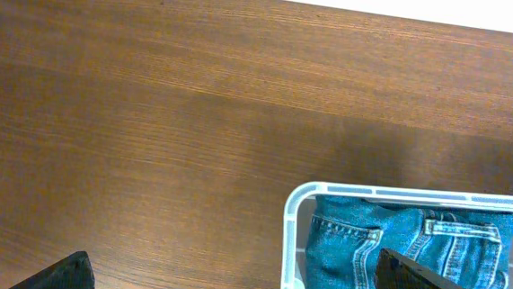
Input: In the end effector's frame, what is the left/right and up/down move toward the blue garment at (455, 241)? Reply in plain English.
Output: The alignment correction needed for the blue garment at (455, 241) in the gripper's own frame is 204 millimeters right and 110 millimeters down.
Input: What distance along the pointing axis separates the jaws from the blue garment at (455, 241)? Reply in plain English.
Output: Along the tool axis, the blue garment sits beyond the tool tip by 137 millimeters.
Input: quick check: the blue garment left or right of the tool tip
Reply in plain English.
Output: To center on the blue garment, the arm must translate right.
